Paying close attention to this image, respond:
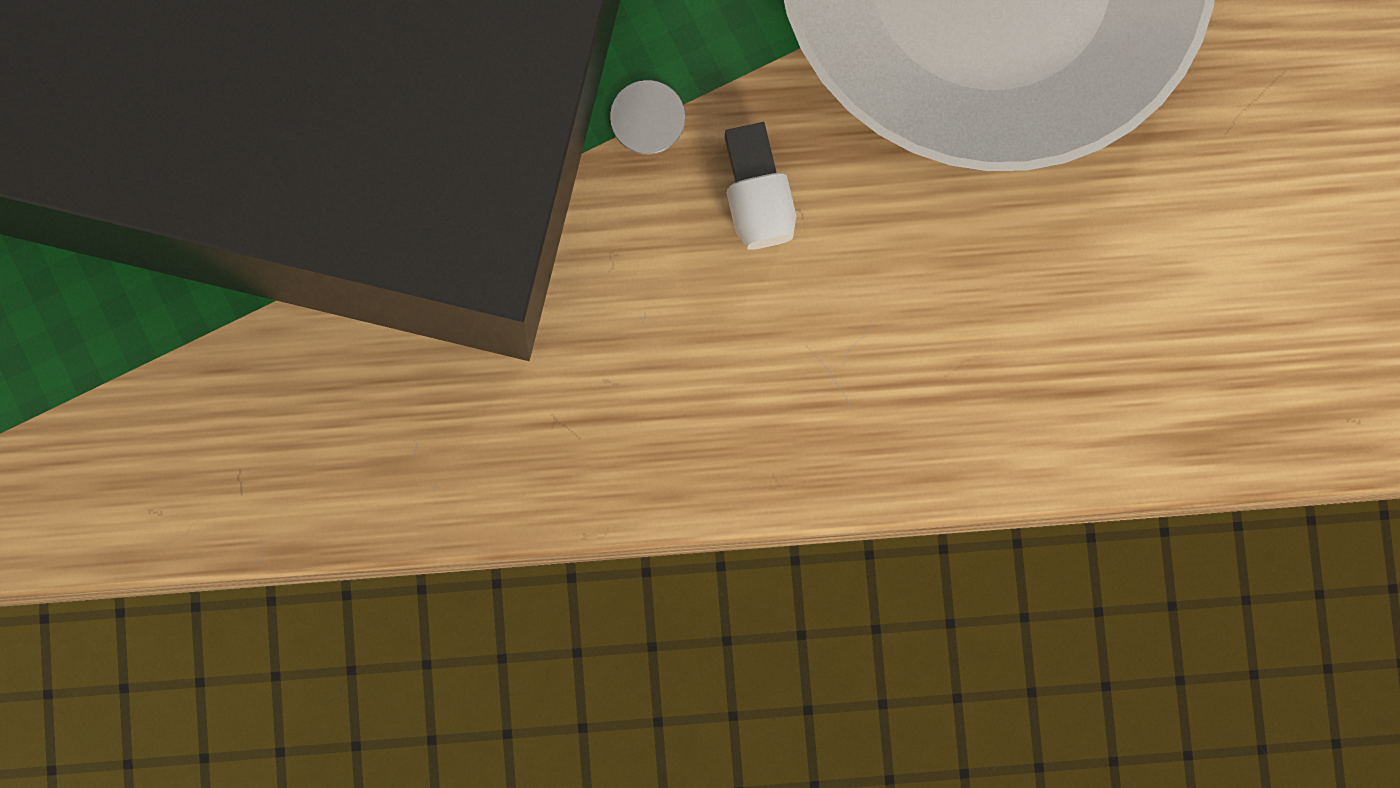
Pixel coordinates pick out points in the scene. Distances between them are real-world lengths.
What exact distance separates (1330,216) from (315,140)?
33.1cm

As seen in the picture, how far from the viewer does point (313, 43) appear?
0.91 metres

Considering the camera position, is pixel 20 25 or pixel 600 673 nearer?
pixel 20 25

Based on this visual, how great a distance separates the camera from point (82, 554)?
958mm

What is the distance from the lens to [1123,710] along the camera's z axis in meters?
1.67

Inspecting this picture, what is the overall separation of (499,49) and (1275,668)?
88.7cm

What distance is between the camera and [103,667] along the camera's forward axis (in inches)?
65.09

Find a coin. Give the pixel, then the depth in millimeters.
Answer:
(647, 117), 983 millimeters

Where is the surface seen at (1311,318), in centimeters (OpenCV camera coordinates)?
(19.8, -2.4, 98.2)

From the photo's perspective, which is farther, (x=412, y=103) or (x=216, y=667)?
(x=216, y=667)

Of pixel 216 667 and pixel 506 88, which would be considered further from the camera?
pixel 216 667

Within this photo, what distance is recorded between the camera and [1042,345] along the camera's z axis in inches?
38.51

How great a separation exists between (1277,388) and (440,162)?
0.28 meters

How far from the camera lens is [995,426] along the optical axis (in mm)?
973

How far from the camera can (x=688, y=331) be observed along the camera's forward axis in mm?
975

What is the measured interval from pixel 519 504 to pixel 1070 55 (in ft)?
0.76

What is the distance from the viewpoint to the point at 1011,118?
97.8cm

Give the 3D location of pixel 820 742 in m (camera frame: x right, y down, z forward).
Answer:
(0.066, 0.191, 1.659)
